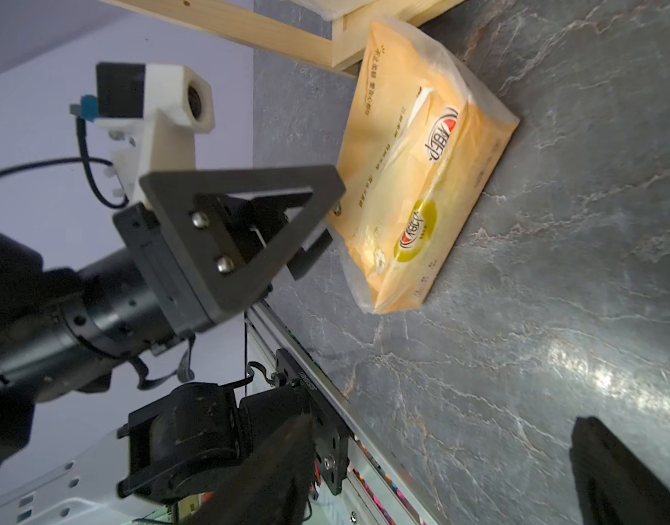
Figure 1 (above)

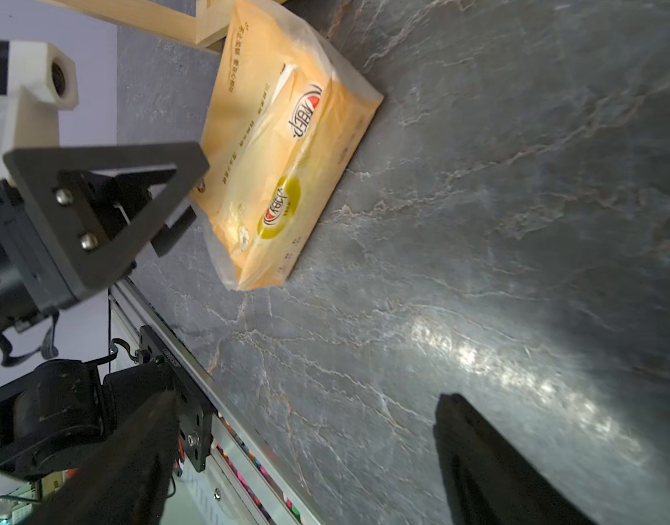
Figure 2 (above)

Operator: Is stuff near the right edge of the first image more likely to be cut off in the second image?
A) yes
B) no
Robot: B
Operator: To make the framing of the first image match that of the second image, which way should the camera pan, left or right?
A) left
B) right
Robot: B
